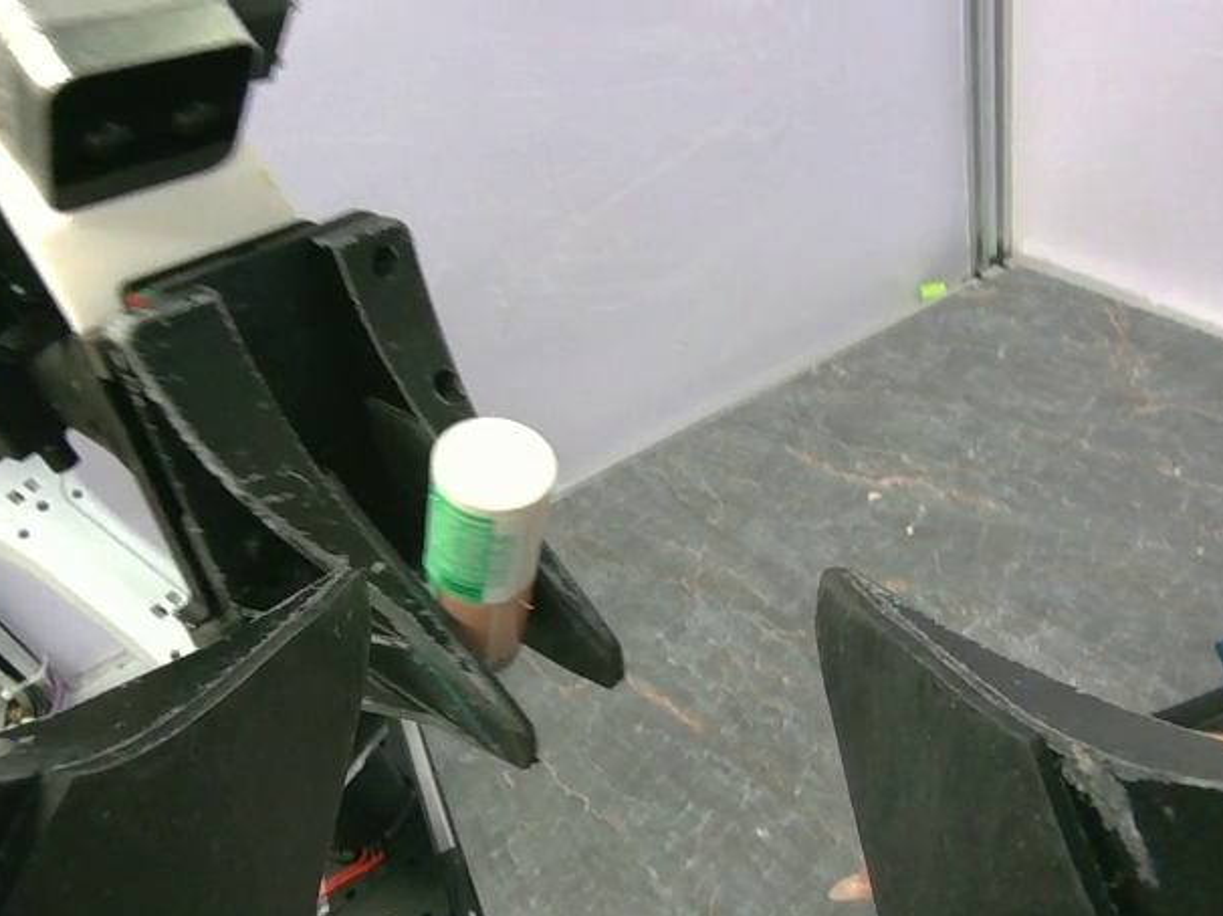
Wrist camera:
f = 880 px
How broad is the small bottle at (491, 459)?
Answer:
2cm
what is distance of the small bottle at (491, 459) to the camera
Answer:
16cm
